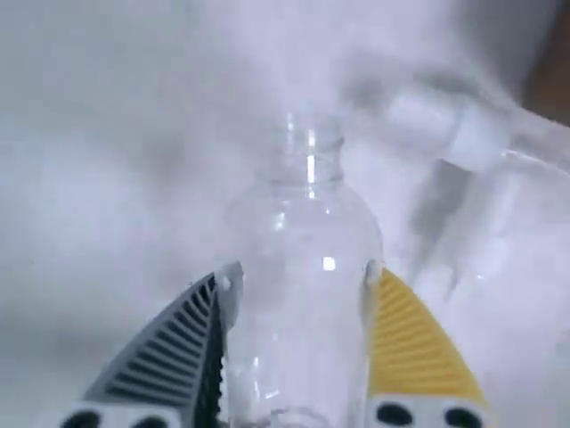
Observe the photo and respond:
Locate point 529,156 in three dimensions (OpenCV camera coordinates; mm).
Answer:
(99, -24, 164)

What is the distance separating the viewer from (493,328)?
0.637 ft

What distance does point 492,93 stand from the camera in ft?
0.507

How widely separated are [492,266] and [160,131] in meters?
0.154

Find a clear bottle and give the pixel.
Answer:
(303, 241)

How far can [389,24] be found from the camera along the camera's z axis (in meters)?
0.146

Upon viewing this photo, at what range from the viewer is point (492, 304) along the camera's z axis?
189mm

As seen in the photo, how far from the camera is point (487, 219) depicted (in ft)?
0.567

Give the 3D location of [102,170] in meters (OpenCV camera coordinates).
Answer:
(-0.074, -0.018, 0.162)

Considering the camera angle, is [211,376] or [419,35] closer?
[211,376]

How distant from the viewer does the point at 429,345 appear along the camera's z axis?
0.095 metres

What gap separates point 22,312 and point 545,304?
0.242 meters

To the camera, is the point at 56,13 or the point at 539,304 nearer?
the point at 56,13

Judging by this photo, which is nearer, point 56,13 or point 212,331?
point 212,331

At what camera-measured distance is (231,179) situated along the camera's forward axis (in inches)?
6.47

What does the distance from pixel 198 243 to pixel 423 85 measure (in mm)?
111

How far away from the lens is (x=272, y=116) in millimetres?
156

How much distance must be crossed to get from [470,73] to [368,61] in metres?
0.039
